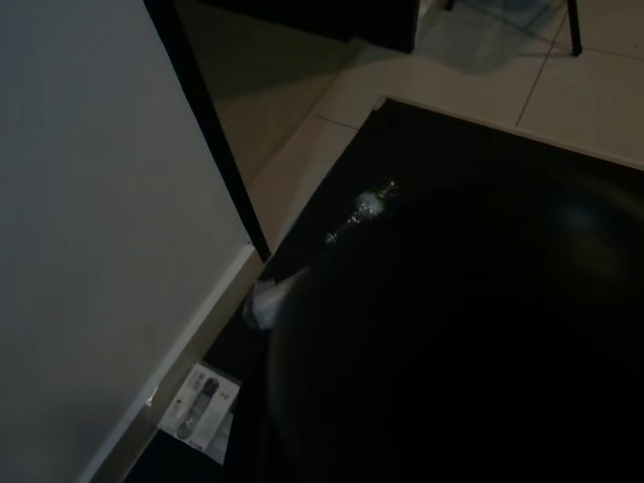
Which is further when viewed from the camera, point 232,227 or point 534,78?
point 534,78

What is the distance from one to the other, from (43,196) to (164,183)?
0.139 m

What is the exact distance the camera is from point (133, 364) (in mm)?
574

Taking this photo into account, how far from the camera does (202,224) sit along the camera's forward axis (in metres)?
0.583

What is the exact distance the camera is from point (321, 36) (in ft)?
3.890

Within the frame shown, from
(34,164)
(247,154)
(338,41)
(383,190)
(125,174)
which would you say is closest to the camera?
(34,164)

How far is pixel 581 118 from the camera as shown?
0.928 meters

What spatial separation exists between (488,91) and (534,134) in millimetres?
170

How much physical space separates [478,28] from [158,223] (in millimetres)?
1058

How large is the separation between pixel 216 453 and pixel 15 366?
13.10 inches

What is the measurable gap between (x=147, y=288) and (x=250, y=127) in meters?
0.593

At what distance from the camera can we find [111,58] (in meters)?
0.360

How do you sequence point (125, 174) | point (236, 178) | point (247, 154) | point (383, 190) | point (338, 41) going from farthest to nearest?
point (338, 41) > point (247, 154) > point (383, 190) > point (236, 178) > point (125, 174)

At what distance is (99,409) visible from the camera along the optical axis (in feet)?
1.791

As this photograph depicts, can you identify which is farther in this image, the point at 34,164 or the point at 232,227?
the point at 232,227

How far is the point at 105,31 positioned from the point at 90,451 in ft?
1.736

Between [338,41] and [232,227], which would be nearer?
[232,227]

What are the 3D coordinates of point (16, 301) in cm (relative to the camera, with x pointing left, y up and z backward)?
(27.8, -5.3, -37.6)

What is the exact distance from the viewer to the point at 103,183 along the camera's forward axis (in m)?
0.408

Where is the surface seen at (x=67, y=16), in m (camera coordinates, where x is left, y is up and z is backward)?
(0.194, 0.175, -0.315)

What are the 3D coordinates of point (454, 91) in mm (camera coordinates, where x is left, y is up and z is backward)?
(-331, 378, -1012)

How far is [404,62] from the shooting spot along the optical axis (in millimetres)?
1087

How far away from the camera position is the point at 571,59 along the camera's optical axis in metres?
1.027
